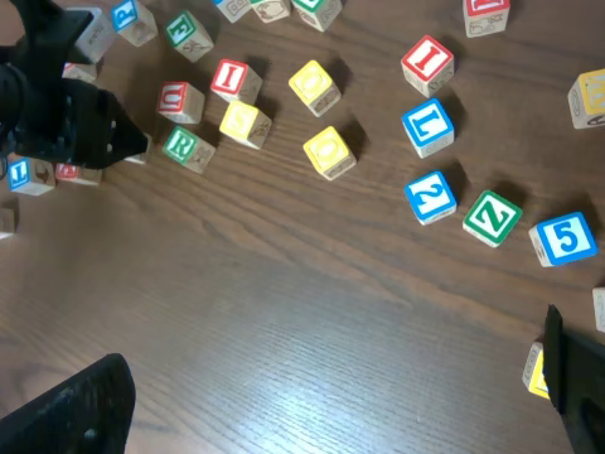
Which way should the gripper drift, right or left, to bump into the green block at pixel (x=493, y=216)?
Right
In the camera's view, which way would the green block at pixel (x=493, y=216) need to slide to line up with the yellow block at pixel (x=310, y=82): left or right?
Left
